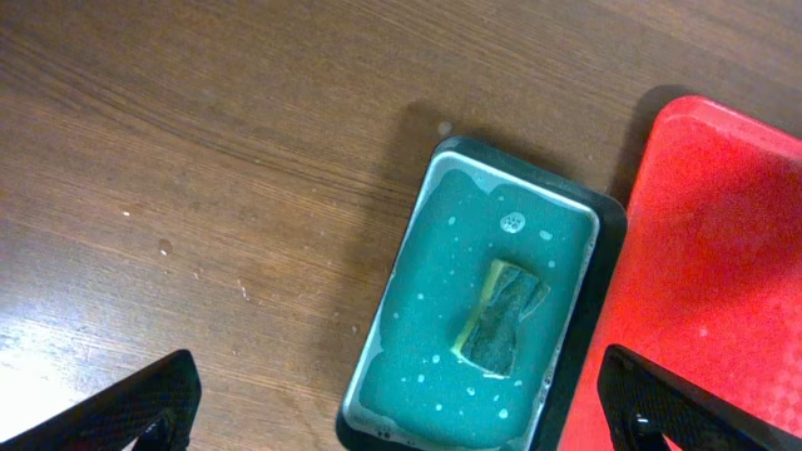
Prompt: In this picture, the sponge at column 504, row 317 is left of the gripper or right? Answer in a sentence.
Response: That's right.

Prompt: How far ahead along the tool axis is the sponge at column 504, row 317 from the TCP in metres? Tell me briefly.
Response: 0.218 m or so.

